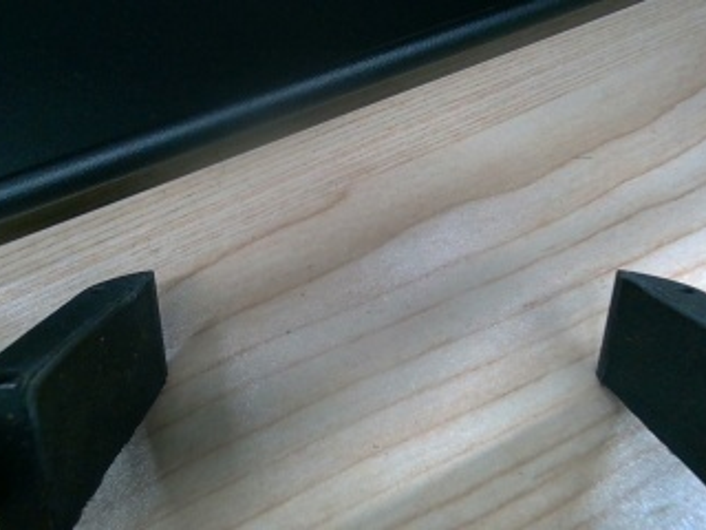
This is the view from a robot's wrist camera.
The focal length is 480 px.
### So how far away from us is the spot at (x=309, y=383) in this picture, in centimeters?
13 centimeters.

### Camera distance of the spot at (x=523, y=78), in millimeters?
175 millimeters.

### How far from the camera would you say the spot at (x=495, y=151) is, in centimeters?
16 centimeters.

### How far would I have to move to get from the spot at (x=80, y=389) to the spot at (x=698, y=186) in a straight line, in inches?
7 inches.

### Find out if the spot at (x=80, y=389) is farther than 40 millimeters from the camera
Yes.

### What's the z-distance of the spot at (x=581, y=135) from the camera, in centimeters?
16 centimeters.

